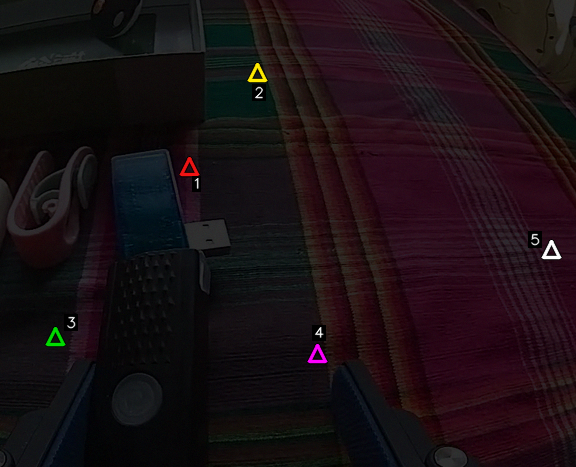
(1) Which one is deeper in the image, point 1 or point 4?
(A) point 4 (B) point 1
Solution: B
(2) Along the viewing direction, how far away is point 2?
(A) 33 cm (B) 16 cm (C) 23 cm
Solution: C
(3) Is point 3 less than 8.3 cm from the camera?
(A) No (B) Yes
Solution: A
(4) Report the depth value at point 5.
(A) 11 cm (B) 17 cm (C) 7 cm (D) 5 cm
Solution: B
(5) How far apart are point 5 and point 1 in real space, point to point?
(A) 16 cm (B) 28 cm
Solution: A
